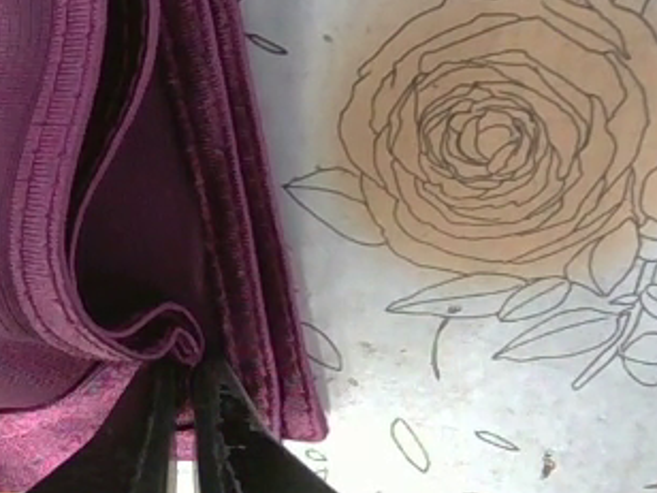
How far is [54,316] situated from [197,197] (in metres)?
0.028

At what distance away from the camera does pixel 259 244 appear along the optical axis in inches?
5.22

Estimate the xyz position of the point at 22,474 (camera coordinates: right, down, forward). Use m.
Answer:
(-0.058, 0.043, 0.167)

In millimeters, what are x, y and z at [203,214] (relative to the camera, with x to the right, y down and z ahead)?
(-18, -4, 129)

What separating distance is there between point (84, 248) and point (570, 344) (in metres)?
0.072

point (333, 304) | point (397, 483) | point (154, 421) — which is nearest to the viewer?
point (154, 421)

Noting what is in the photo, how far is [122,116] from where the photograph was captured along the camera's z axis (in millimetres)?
119

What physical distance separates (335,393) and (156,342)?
31 millimetres

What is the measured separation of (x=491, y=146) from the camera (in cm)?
12.2

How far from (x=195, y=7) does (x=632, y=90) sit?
0.174 feet

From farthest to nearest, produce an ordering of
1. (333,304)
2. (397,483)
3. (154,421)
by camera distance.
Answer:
1. (397,483)
2. (333,304)
3. (154,421)

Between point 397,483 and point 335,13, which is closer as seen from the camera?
point 335,13

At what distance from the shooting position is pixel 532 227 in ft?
0.418

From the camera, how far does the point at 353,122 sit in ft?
0.399

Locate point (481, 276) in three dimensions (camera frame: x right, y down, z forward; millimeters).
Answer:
(21, 4, 133)

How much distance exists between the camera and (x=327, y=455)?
159 mm

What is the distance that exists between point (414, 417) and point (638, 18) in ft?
0.229

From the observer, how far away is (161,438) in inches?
4.30

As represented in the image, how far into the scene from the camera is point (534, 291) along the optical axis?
5.27 inches

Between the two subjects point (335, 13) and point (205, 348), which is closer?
point (335, 13)

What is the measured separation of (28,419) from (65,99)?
0.204 feet

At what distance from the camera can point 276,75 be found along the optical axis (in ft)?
0.390

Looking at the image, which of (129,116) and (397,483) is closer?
(129,116)
